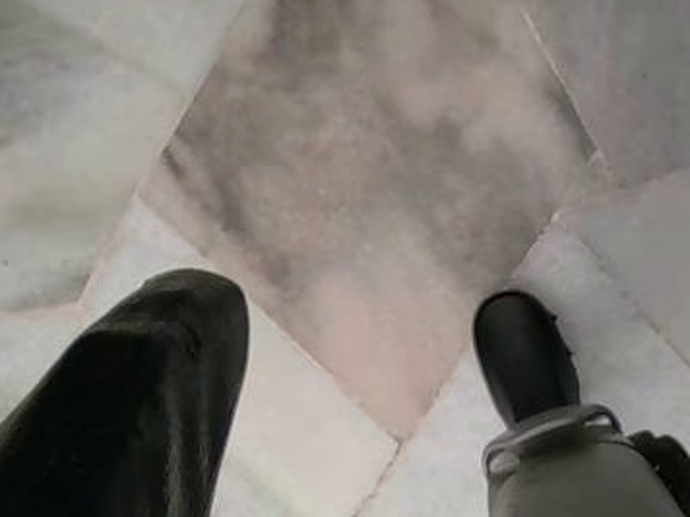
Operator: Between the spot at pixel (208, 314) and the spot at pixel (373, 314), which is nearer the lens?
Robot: spot at pixel (208, 314)
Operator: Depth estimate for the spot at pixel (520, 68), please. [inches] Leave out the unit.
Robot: 24.7
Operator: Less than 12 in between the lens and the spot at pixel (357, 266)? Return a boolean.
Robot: False
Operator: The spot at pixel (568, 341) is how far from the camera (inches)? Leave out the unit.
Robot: 24.7
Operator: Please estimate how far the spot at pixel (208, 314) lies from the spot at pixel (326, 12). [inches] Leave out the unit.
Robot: 23.8
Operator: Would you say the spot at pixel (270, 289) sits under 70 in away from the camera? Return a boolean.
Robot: True
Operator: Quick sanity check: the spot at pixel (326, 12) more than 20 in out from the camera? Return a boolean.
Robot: True
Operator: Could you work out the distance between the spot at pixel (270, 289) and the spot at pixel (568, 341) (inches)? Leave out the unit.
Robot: 10.0
